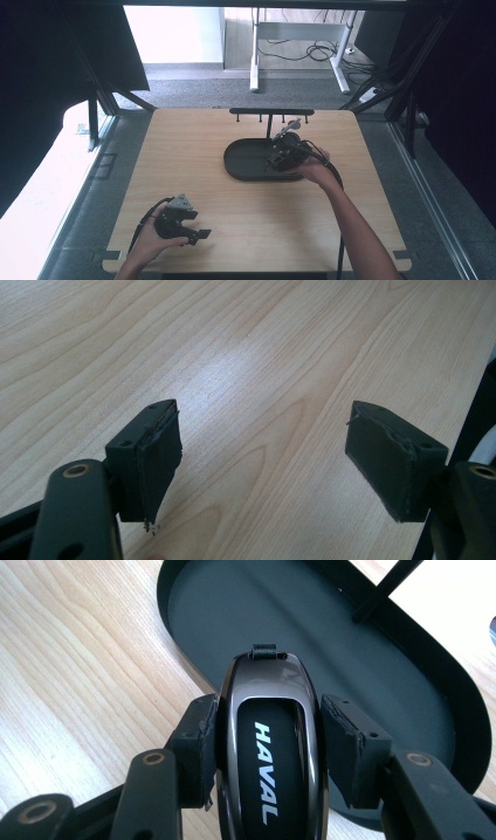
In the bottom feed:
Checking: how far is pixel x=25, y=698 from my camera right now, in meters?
about 0.206 m

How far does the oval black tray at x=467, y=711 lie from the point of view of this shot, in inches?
about 8.2 in

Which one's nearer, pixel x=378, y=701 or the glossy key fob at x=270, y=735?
the glossy key fob at x=270, y=735

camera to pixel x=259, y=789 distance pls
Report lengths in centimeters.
about 8.2 cm

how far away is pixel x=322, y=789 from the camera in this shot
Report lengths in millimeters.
about 83 mm

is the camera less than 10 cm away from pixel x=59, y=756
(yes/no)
no

